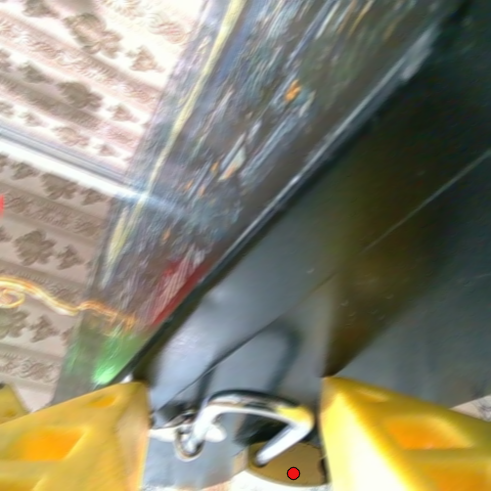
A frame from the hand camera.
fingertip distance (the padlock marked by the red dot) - 5.2 cm
